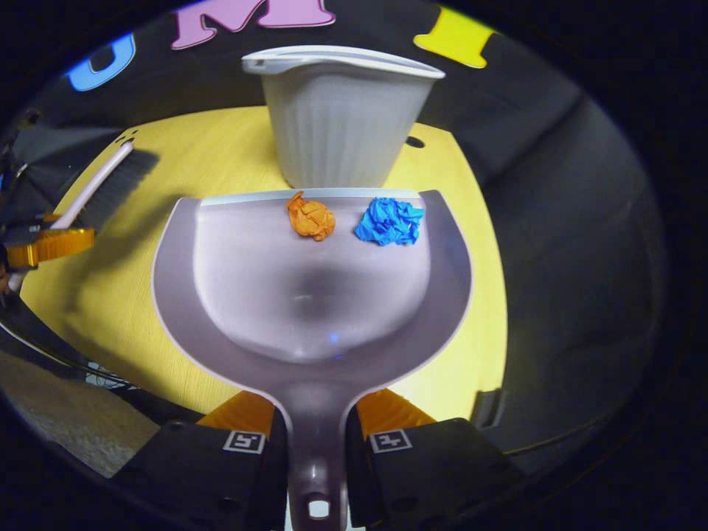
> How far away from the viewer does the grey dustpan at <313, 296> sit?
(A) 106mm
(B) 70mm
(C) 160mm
(C)
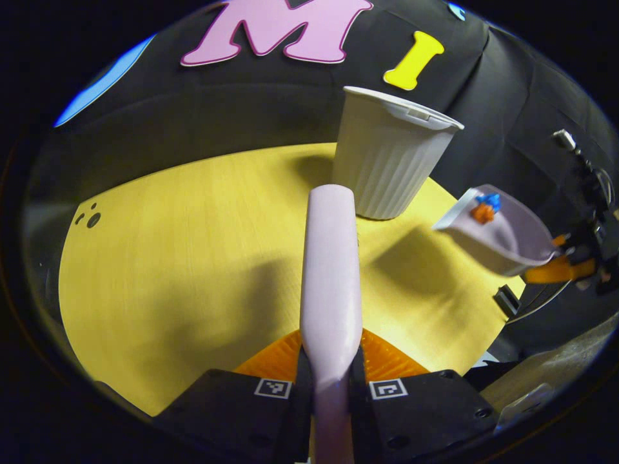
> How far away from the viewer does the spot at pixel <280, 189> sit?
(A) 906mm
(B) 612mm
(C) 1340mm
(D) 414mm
(D)
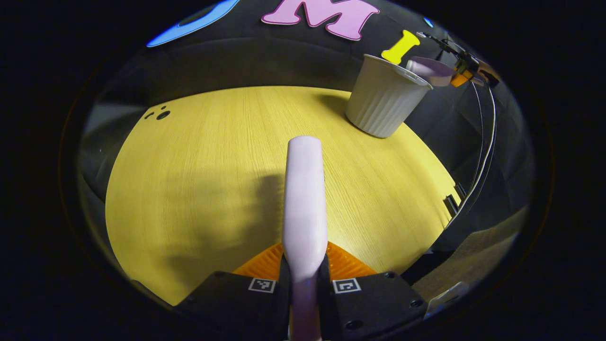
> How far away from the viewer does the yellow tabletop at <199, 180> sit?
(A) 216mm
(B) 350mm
(A)
